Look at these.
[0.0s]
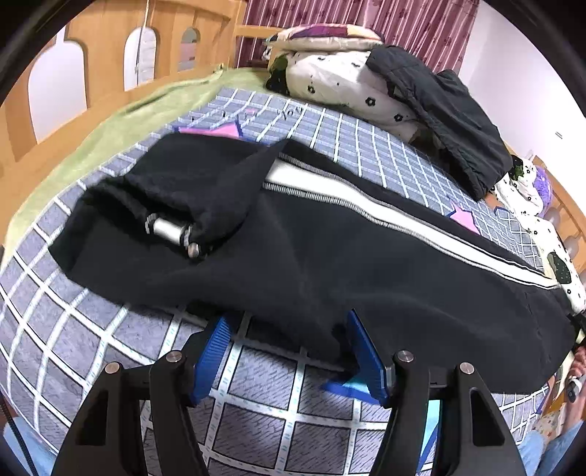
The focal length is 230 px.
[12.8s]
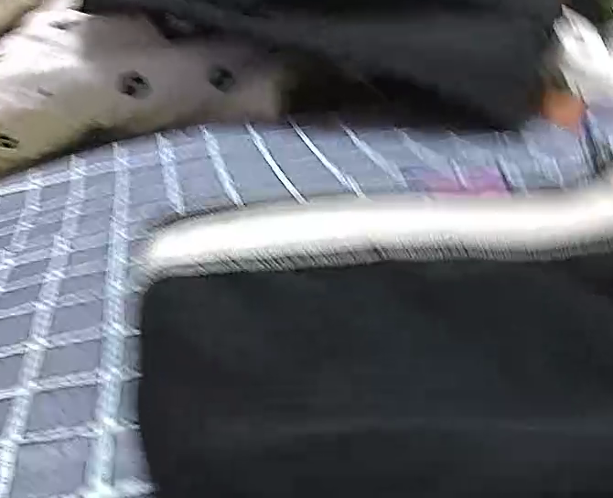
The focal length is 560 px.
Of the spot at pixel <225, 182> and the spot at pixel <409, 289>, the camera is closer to the spot at pixel <409, 289>.
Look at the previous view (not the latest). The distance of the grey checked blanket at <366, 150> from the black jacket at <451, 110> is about 0.305 metres.
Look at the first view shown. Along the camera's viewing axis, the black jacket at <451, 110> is 0.373 metres out.
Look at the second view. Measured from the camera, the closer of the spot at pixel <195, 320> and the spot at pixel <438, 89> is the spot at pixel <195, 320>.
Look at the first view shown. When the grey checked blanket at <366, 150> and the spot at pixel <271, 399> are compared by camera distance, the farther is the grey checked blanket at <366, 150>.
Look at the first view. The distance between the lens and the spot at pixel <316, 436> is 0.102 metres.
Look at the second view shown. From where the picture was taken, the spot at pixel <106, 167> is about 0.512 metres away.
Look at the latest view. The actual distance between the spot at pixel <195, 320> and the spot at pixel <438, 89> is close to 0.387 metres.
